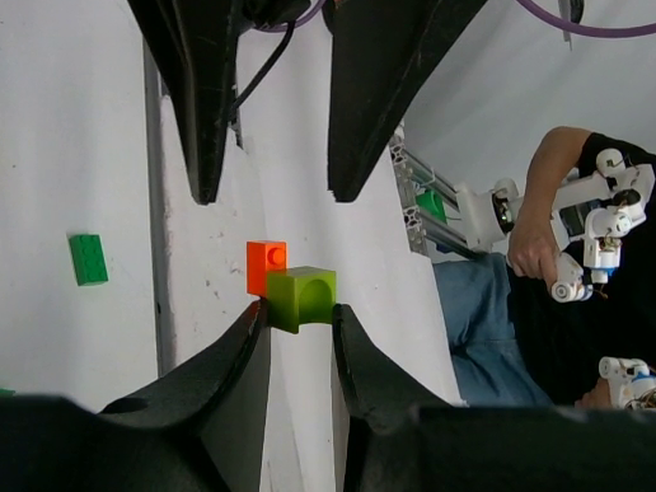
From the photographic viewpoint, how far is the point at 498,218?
108.6 cm

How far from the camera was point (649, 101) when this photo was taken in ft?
4.685

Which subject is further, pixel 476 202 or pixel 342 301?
pixel 476 202

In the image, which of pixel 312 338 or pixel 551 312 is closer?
pixel 312 338

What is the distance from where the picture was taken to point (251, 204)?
493 millimetres

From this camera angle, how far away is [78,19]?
1.218ft

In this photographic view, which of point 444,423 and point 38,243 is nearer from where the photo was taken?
point 444,423

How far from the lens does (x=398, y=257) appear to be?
0.778 meters

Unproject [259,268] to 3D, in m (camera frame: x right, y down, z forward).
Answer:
(-0.020, 0.007, 0.143)

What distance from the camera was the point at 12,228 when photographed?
0.285 metres

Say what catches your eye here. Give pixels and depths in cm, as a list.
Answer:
- green brick (88, 259): 30.9 cm
- small orange brick (262, 265): 14.2 cm
- lime-green brick (304, 298): 13.5 cm

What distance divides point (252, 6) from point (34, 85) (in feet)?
0.608

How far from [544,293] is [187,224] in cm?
77.8

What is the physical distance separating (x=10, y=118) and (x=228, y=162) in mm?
195

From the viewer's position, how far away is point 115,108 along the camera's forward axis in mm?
377

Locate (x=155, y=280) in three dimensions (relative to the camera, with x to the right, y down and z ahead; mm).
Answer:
(-128, 26, 368)

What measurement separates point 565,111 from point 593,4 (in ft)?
1.217

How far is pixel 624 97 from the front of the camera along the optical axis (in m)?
1.408
